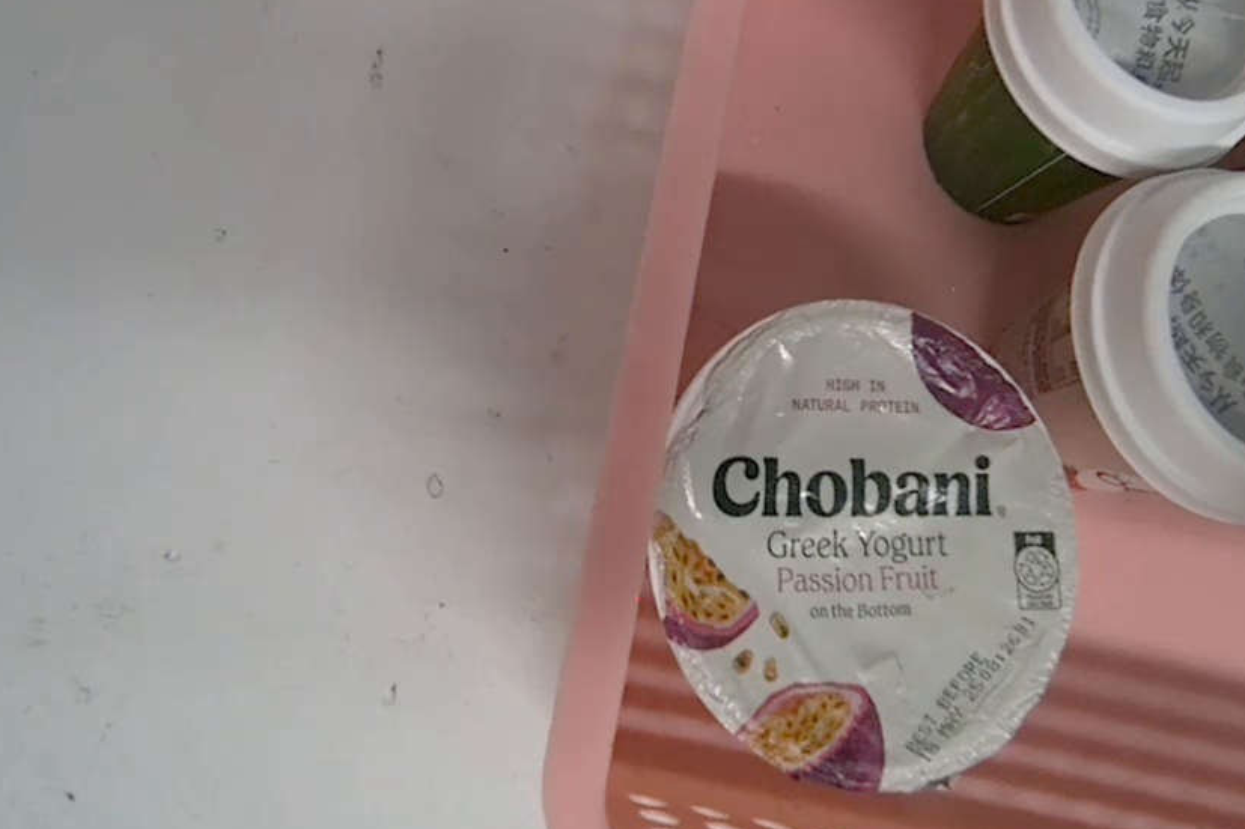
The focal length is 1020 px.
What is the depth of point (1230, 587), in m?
0.286
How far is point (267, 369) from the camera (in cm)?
25.9
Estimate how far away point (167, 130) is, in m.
0.269
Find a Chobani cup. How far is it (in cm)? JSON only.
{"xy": [870, 548], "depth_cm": 21.8}
